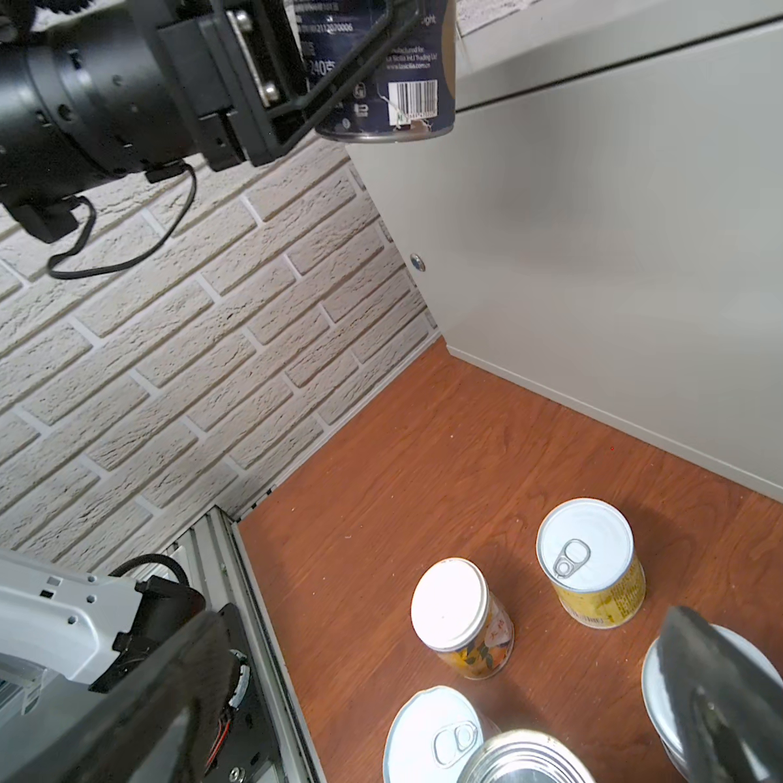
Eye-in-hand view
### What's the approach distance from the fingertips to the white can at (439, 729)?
10.8 centimetres.

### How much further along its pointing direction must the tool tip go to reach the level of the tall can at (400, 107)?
15.7 centimetres.

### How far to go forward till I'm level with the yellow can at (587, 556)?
18.4 centimetres.

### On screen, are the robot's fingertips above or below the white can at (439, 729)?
Above.

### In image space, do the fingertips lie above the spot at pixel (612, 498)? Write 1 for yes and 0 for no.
0.

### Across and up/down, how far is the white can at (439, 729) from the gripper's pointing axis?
0.1 centimetres to the right, 25.0 centimetres down.

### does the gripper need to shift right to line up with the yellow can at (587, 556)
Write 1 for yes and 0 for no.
1

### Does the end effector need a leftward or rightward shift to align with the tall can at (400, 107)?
Left.

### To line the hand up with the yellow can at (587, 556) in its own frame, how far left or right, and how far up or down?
11.6 centimetres to the right, 17.8 centimetres down.

